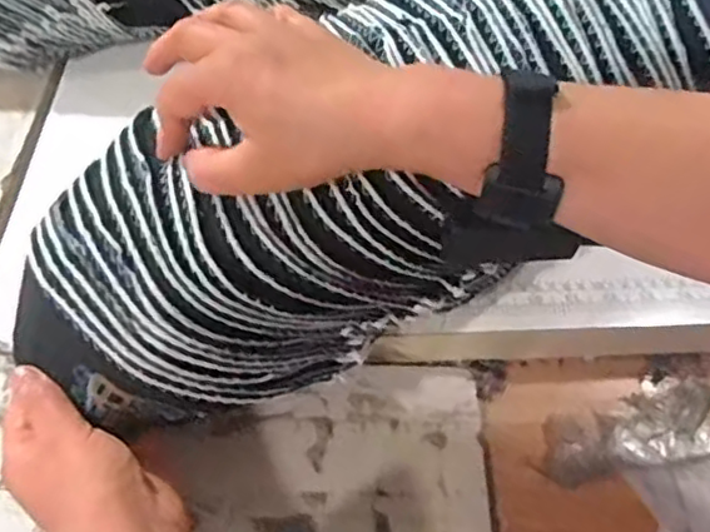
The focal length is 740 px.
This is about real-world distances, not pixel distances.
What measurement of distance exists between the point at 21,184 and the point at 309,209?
0.292 metres

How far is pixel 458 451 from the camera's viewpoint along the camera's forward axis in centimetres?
47.1

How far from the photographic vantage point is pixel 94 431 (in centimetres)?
40.8

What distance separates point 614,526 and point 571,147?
0.813 ft

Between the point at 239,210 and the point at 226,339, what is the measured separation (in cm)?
6.8

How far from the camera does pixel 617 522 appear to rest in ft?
1.448

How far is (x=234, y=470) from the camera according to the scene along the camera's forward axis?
46.0cm

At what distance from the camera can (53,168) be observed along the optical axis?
571 mm

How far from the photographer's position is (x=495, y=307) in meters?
0.489

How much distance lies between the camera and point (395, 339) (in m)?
0.493

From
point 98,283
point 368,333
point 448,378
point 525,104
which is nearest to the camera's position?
point 525,104

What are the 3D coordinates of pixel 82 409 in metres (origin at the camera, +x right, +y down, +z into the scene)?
(-0.145, 0.076, 0.415)

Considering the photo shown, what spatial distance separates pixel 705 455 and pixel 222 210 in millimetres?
335

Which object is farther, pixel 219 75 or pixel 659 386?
pixel 659 386

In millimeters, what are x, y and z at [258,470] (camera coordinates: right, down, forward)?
(-57, 122, 460)

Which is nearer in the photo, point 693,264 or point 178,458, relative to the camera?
point 693,264

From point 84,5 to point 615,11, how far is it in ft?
1.295

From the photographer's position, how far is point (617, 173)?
0.318 metres

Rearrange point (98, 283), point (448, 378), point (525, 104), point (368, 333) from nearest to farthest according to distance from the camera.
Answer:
point (525, 104)
point (98, 283)
point (368, 333)
point (448, 378)

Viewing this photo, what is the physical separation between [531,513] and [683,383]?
14.0 centimetres

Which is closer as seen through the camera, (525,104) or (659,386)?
(525,104)

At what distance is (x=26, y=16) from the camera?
0.580 m

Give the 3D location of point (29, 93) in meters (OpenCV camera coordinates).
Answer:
(-0.262, -0.141, 0.611)
